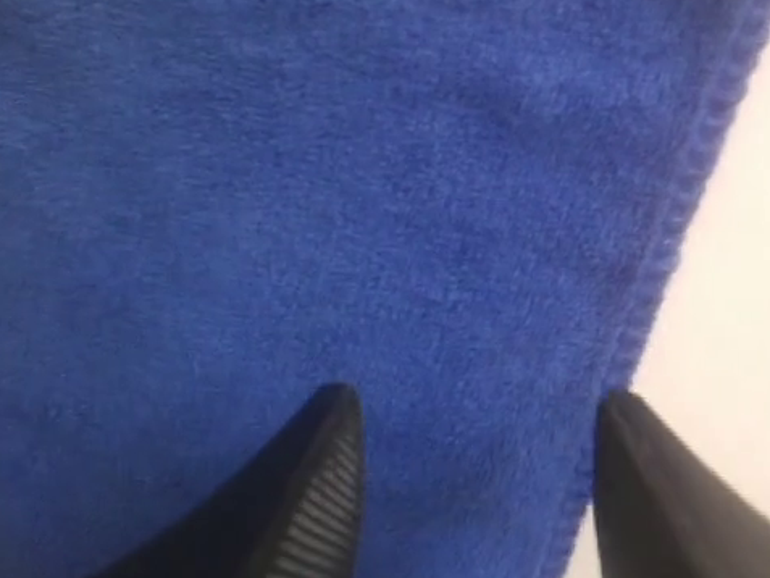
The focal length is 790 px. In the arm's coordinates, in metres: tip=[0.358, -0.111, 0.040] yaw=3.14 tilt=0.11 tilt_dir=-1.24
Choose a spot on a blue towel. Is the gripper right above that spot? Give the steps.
Blue towel: pixel (370, 136)
Where the gripper would land: (478, 358)
Error right in the image ≈ -0.021 m
Error up in the image ≈ 0.043 m
Image right, in the arm's axes = (cos(yaw), sin(yaw)) = (cos(3.14), sin(3.14)) = (-1.000, 0.002)
Image up, in the arm's axes = (-sin(yaw), cos(yaw)) = (-0.002, -1.000)
Move = error right × image right + error up × image up = -0.021 × (-1.000, 0.002) + 0.043 × (-0.002, -1.000) = (0.021, -0.043) m
Target = tip + move = (0.358, -0.111) + (0.021, -0.043) = (0.379, -0.154) m
Distance to move = √(0.021² + (-0.043)²) = 0.048 m
Lined up (within 0.02 m)? 0.048 ≥ 0.02, so no
